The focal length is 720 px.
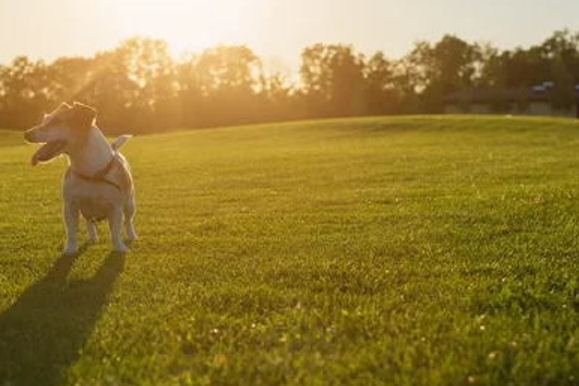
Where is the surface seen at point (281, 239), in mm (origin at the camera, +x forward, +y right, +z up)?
(9048, -106, -586)

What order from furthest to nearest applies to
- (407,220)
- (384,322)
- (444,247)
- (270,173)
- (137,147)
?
(137,147)
(270,173)
(407,220)
(444,247)
(384,322)

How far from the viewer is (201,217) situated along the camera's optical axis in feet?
37.4

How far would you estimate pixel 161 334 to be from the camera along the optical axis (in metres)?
5.15

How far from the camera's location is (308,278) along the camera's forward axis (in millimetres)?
6779

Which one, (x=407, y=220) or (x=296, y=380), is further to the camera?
(x=407, y=220)

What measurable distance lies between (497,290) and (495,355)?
1755 mm

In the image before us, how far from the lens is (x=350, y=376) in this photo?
4.25 metres

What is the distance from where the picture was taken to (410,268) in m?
7.11

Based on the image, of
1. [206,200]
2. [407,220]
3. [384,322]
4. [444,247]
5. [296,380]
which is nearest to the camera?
[296,380]

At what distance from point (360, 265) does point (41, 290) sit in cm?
314

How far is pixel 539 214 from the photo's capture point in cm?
1019

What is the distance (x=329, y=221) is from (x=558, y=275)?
4.39 metres

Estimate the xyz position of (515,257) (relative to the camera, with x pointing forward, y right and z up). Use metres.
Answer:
(7.44, 2.30, -0.66)

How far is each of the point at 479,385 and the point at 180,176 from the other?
15.4 meters

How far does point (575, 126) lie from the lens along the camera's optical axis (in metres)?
35.5

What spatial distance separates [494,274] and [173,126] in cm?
7151

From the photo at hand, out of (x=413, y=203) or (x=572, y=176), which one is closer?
(x=413, y=203)

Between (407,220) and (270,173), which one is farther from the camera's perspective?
(270,173)

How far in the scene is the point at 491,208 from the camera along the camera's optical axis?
10947mm

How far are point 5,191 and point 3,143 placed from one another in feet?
122

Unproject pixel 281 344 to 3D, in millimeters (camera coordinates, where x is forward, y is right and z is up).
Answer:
(4855, -57, -1025)

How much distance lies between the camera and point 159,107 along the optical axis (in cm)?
7918
